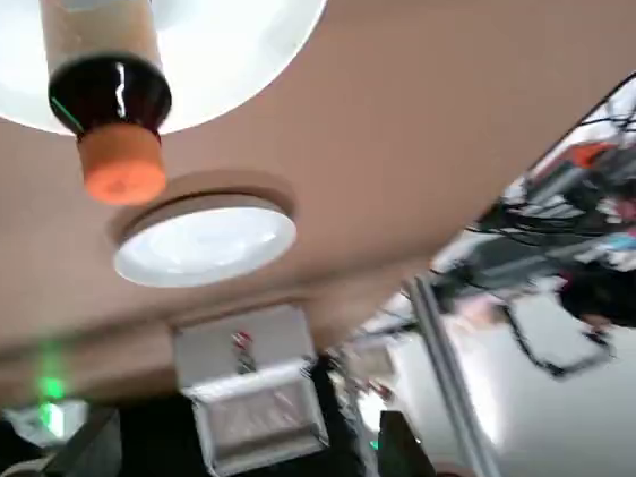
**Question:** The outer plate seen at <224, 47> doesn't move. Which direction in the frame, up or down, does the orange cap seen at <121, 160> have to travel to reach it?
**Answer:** up

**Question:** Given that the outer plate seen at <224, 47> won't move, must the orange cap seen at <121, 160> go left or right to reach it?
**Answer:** right

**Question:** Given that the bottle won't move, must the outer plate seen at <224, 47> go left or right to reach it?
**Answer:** left

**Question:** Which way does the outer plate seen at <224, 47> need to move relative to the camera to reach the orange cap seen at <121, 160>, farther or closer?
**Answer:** closer

